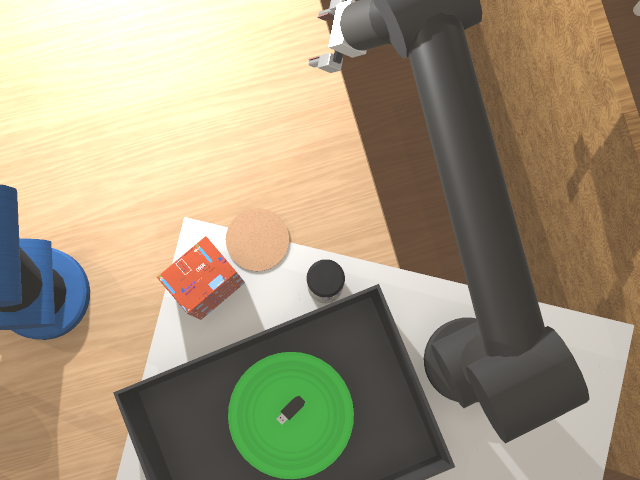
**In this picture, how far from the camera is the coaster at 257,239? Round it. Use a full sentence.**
The camera is separated from the coaster at 257,239 by 5 feet.

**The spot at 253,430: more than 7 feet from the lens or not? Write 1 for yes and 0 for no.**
0

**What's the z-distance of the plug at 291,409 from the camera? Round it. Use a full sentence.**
The plug at 291,409 appears at a camera distance of 5 feet.

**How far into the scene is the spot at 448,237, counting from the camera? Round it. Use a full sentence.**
From the look of it, the spot at 448,237 is 8 feet from the camera.

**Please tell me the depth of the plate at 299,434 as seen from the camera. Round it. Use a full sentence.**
The depth of the plate at 299,434 is 5 feet.

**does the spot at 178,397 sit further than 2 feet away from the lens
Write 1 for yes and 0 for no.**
1

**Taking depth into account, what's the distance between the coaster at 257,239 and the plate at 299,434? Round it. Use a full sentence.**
Taking depth into account, the coaster at 257,239 and the plate at 299,434 are 1 foot apart.

